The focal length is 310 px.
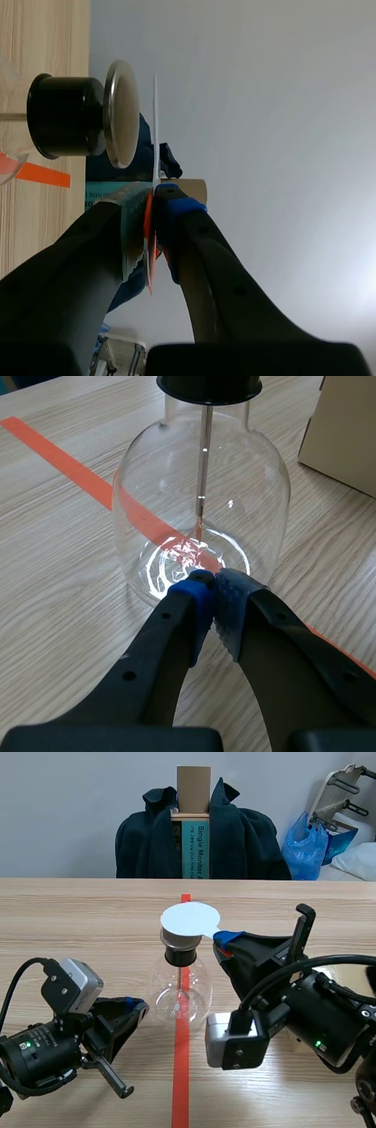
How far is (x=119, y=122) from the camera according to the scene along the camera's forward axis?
0.130m

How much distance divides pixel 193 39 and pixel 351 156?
2.214 ft

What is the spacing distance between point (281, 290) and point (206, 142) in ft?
3.186

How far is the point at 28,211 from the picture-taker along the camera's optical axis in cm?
33.2

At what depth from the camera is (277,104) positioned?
3.237ft

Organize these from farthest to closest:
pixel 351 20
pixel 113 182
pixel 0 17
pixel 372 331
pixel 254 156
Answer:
pixel 372 331 > pixel 254 156 > pixel 351 20 > pixel 113 182 > pixel 0 17

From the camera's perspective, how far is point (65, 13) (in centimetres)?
42.2

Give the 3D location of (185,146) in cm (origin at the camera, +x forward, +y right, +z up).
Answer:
(107.6, -1.0, 14.4)

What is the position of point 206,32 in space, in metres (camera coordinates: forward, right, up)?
(0.884, 0.053, 0.453)

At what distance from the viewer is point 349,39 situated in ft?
2.895

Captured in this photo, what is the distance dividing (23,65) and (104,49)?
654 millimetres

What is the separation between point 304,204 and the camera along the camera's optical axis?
1.211m

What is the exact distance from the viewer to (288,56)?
910 mm

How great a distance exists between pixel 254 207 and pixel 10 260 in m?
1.033

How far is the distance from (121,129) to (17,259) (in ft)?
0.817

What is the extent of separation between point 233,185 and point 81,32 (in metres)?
0.803

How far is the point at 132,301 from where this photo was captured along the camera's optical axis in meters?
1.694

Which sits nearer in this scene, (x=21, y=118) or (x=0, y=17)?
(x=21, y=118)

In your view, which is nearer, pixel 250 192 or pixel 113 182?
pixel 113 182

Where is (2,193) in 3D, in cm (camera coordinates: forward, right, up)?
(28.6, -17.7, -0.6)

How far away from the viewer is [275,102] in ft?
3.226

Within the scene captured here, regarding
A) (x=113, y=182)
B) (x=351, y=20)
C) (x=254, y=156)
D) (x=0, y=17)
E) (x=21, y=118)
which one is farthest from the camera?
(x=254, y=156)

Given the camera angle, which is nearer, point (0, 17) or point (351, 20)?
point (0, 17)
